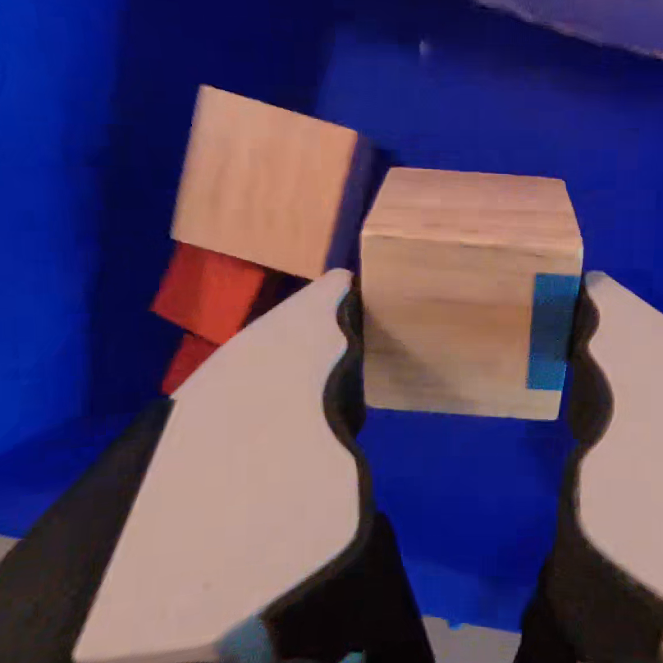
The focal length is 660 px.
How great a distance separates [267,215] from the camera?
0.171m

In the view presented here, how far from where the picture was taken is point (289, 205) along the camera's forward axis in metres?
0.170

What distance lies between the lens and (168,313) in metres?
0.197

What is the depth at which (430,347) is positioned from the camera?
0.410 feet

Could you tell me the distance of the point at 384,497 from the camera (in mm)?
207
